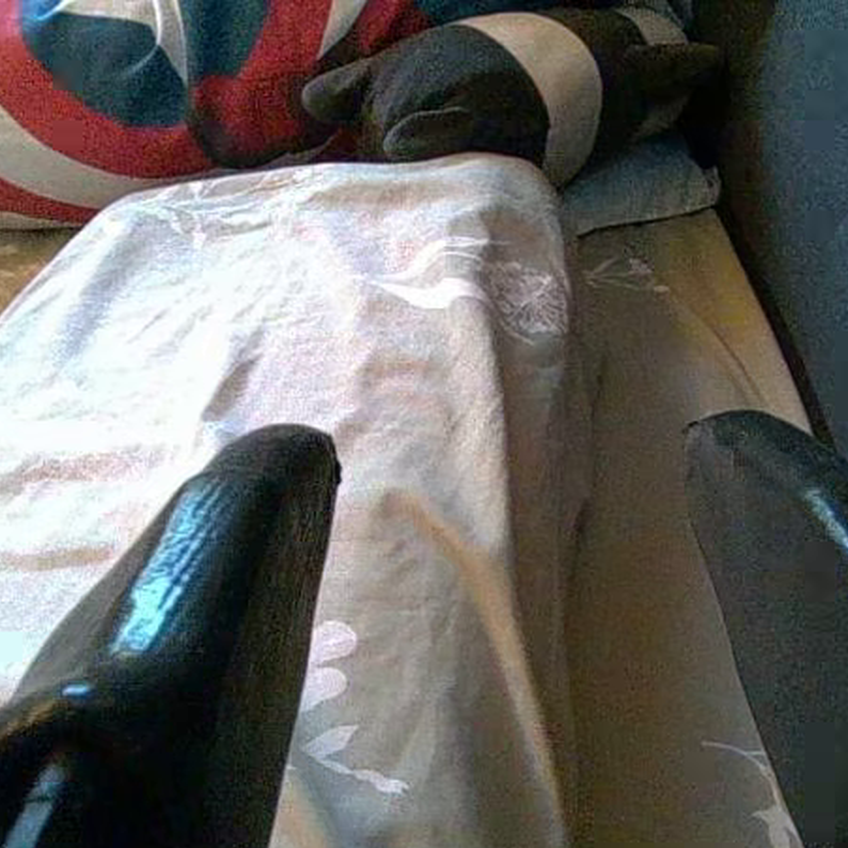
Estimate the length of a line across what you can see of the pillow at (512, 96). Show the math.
Real size ≈ 32.5 cm
Edges: (303, 96), (687, 96)
Size in pixels = 687 - 303 = 384 px
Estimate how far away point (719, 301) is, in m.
0.60
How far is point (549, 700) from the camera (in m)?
0.28
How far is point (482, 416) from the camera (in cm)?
34.0
